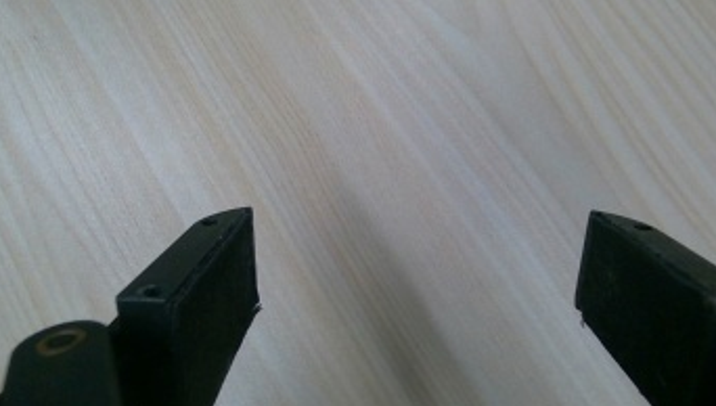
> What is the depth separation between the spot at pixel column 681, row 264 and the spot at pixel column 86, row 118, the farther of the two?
around 0.095 metres
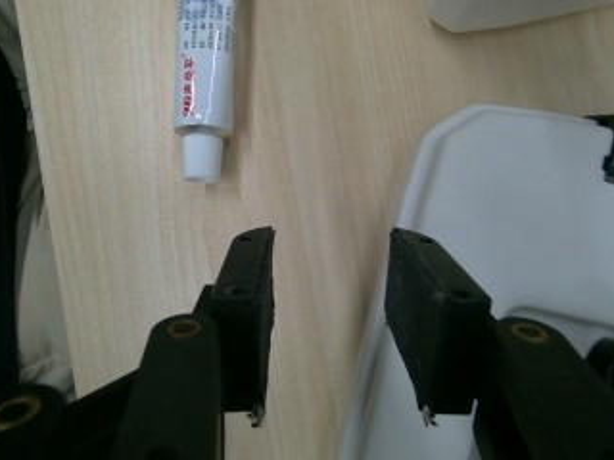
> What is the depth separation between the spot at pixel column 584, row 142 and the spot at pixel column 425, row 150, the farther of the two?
around 0.023 metres
